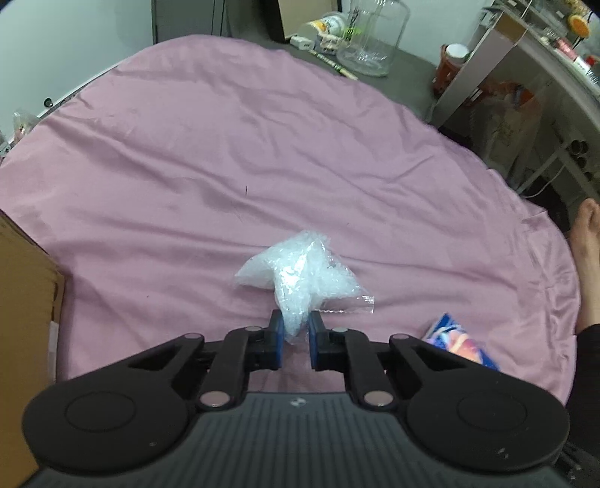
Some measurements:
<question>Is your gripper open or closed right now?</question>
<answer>Nearly closed, with a small gap</answer>
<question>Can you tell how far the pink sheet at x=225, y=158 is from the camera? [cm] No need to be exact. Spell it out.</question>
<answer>Twenty-four centimetres</answer>
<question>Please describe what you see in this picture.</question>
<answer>A black gripper with blue-tipped fingers is at a crumpled clear plastic bag on a pink sheet, with a colourful packet and a cardboard box nearby and a glass jug in the background.</answer>
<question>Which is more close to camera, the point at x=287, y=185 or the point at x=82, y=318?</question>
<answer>The point at x=82, y=318</answer>
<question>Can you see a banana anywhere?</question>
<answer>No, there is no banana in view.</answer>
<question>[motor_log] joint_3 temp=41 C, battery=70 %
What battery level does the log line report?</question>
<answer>70 %</answer>
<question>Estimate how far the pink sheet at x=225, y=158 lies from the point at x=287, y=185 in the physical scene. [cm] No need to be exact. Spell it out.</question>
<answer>Six centimetres</answer>
